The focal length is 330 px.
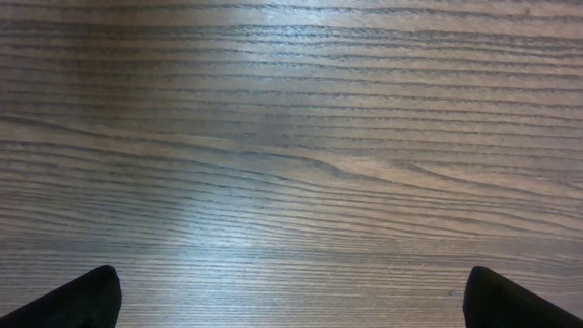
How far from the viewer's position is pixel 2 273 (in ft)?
0.623

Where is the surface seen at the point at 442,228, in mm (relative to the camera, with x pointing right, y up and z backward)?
(113, -49, -249)

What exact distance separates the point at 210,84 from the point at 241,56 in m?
0.022

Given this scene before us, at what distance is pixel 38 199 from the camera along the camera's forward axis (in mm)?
177

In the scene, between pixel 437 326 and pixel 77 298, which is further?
pixel 437 326

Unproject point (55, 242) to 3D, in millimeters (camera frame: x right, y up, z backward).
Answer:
(-139, -46, -189)

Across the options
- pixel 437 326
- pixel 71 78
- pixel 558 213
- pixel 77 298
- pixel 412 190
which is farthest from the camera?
pixel 437 326

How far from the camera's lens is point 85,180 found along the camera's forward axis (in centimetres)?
17.9

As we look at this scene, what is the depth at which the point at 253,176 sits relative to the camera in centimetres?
19.9

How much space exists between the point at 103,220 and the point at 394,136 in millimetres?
183

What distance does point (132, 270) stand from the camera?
0.208 m

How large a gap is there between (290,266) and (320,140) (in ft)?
0.312

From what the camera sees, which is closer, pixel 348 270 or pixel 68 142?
pixel 68 142

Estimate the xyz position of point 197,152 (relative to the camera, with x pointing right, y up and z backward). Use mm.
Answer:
(-53, 6, -186)

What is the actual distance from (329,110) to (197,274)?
13.8 cm

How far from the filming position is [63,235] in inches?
7.43

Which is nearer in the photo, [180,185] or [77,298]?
[77,298]

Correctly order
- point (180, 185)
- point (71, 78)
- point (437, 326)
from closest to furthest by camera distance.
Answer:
1. point (71, 78)
2. point (180, 185)
3. point (437, 326)

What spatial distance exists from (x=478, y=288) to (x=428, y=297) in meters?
0.221

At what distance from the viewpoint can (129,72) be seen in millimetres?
162

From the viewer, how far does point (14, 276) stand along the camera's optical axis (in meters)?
0.193

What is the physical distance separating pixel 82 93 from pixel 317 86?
0.121 metres

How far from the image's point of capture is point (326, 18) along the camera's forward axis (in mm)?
172
